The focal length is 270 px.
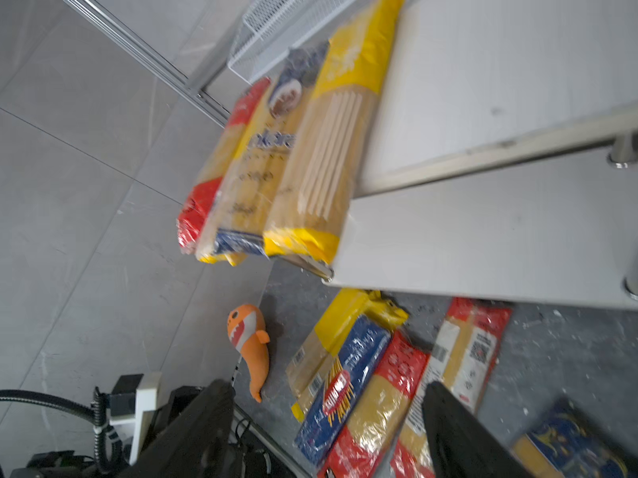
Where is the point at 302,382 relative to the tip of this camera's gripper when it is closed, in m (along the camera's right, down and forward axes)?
(-0.036, 0.238, 0.482)

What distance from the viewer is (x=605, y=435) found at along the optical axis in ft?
0.964

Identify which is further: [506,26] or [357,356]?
[357,356]

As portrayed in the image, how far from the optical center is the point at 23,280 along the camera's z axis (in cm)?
57.5

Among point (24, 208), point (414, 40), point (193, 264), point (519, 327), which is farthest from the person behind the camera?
point (193, 264)

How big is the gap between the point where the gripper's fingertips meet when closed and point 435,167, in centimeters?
14.5

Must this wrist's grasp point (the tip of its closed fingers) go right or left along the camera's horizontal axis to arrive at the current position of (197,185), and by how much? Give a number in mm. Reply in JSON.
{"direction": "left", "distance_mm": 166}

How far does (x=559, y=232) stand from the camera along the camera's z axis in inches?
13.41

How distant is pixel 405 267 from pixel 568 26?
0.367 meters

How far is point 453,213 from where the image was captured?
0.452m

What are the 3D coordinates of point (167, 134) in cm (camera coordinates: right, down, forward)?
(-41.7, -27.2, 75.6)

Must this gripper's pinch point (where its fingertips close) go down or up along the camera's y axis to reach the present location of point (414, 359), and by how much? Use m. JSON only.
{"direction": "down", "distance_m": 0.136}

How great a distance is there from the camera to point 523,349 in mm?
369

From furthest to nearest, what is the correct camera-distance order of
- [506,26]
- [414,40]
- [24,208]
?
[24,208]
[414,40]
[506,26]

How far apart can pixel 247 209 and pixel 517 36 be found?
0.235 m

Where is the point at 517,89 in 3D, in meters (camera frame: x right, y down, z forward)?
(0.116, -0.081, 0.152)

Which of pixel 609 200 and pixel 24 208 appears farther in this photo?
pixel 24 208

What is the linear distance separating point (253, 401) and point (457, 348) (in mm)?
541

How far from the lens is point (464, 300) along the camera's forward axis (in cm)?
42.1

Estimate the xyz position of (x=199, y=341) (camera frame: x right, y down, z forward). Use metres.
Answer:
(-0.354, 0.287, 0.809)

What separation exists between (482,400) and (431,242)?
0.231m

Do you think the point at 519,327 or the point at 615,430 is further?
the point at 519,327

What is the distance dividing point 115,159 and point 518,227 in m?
0.860

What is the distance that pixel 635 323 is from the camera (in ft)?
1.013

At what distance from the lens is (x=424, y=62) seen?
0.219m

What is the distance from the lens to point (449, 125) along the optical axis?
17.5 cm

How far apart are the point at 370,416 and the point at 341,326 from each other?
0.531 feet
